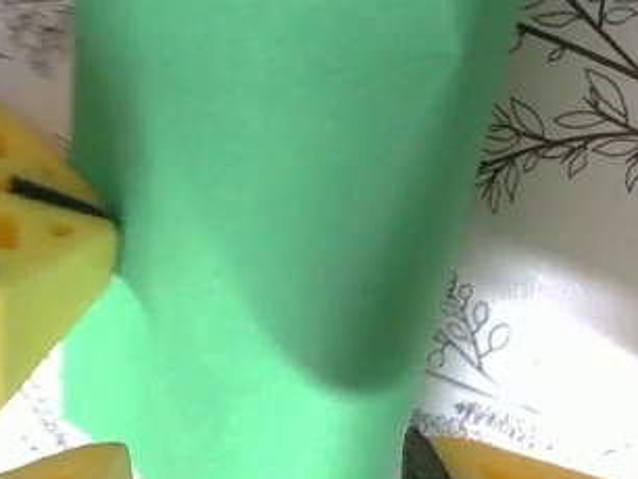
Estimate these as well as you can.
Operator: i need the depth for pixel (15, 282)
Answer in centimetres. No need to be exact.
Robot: 13cm.
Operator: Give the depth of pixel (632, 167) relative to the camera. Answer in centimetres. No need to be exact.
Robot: 10cm.
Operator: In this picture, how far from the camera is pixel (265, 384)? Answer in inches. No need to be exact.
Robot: 5in.
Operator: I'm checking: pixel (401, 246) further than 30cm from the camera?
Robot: No.
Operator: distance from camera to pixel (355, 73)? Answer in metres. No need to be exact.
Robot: 0.11m.
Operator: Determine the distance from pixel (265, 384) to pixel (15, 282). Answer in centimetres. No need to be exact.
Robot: 4cm.
